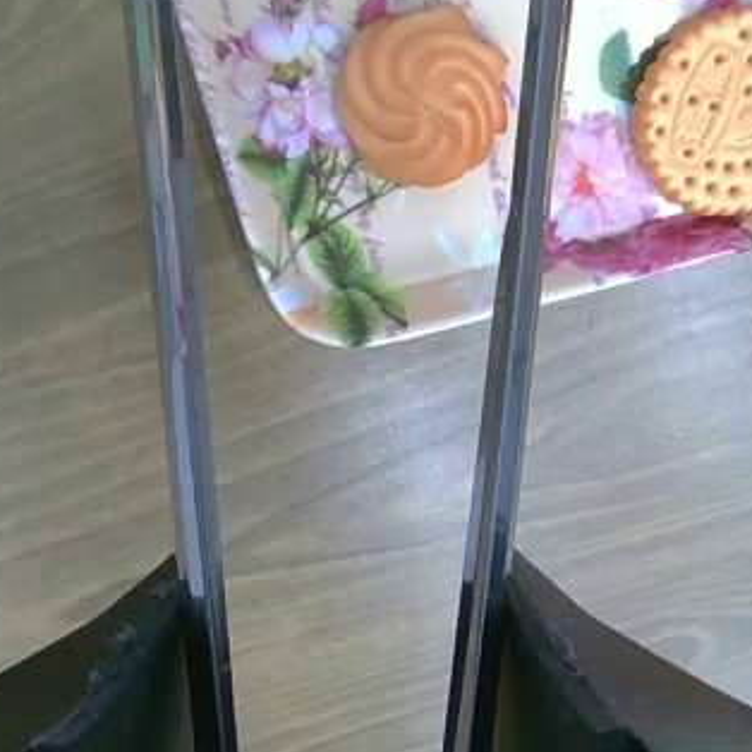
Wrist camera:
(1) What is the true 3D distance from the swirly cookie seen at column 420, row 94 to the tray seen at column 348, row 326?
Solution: 5.9 cm
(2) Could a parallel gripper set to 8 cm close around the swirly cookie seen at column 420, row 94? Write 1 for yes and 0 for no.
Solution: 1
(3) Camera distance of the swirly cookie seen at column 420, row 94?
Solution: 22.0 cm
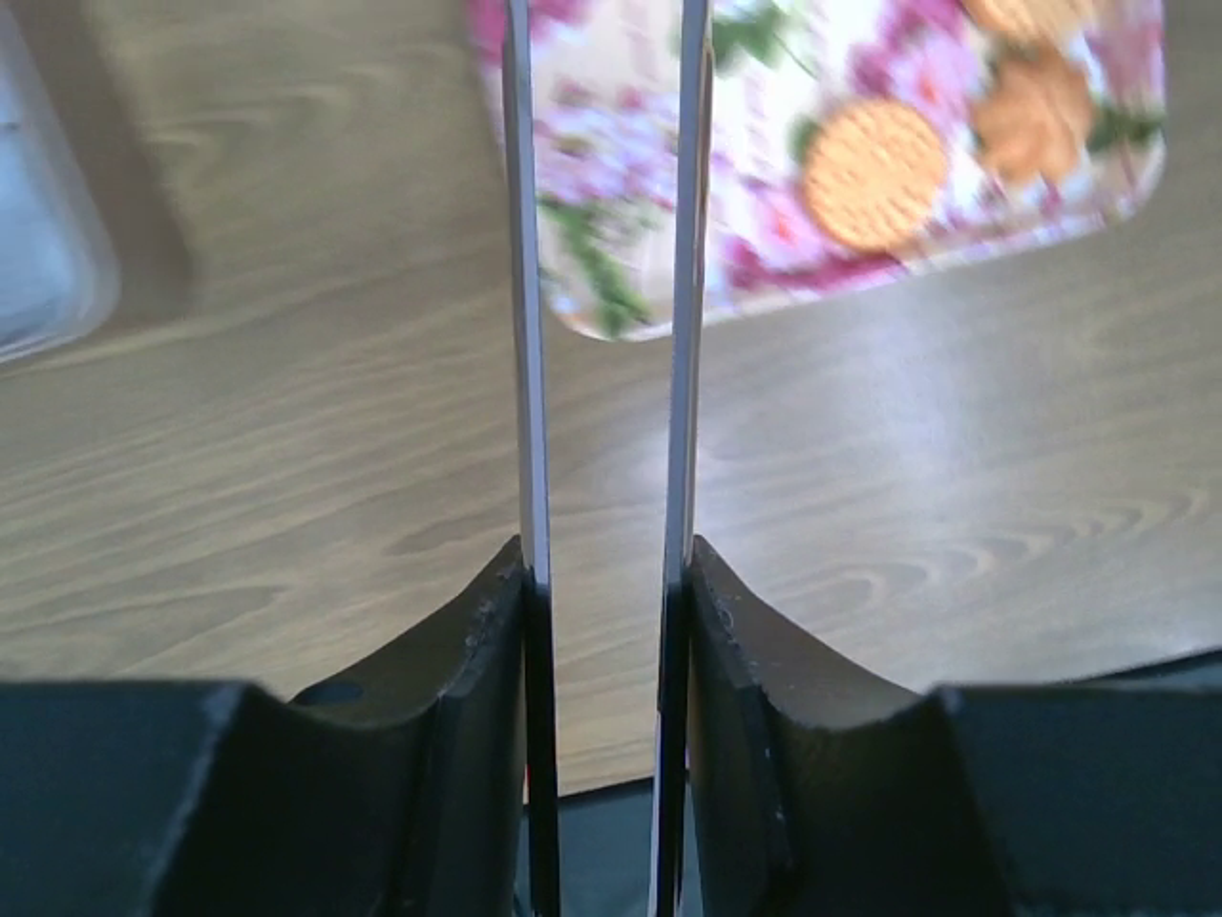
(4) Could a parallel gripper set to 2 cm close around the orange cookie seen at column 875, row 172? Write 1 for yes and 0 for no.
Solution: 0
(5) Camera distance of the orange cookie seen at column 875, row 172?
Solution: 25.0 cm
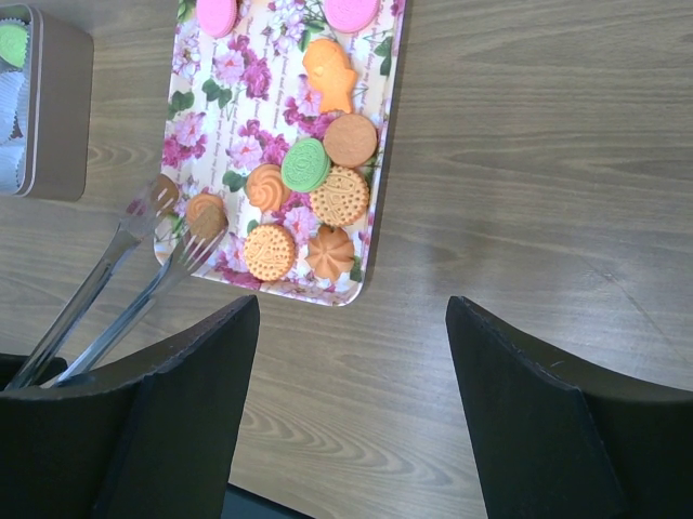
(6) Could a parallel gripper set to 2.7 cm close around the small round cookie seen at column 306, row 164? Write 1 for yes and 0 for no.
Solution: 0
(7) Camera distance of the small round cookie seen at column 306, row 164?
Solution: 33.2 cm
